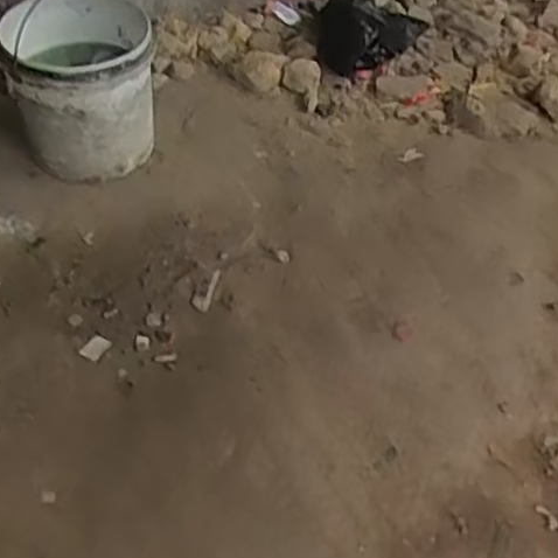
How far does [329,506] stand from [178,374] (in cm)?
31.8

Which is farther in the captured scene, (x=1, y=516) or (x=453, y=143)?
(x=453, y=143)

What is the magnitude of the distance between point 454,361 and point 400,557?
0.334 meters

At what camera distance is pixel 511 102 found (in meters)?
1.753

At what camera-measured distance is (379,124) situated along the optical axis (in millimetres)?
1720

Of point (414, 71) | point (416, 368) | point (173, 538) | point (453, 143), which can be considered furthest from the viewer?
point (414, 71)

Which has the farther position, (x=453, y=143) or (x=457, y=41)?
(x=457, y=41)

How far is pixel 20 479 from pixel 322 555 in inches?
16.97

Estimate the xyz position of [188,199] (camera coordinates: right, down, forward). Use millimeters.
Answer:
(-175, -156, 1532)

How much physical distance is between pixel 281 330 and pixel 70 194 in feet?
1.761

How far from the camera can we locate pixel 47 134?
148.2 cm

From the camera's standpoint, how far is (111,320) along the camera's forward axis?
133.7 cm

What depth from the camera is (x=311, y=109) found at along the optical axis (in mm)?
1750

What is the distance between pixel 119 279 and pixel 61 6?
55.5cm

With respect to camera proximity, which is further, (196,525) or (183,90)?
(183,90)

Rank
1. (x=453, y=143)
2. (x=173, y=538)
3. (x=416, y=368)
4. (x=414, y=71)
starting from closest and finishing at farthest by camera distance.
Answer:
1. (x=173, y=538)
2. (x=416, y=368)
3. (x=453, y=143)
4. (x=414, y=71)

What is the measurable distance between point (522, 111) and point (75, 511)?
123.6 centimetres

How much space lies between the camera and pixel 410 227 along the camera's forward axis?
145.0cm

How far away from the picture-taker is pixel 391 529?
1072 millimetres

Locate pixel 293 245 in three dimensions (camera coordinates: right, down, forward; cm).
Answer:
(2.7, -6.0, 141.8)

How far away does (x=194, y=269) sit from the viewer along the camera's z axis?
1.406 metres

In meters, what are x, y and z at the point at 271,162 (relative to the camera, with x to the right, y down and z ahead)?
(-0.015, -0.237, 1.592)

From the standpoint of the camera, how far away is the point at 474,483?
111.0cm
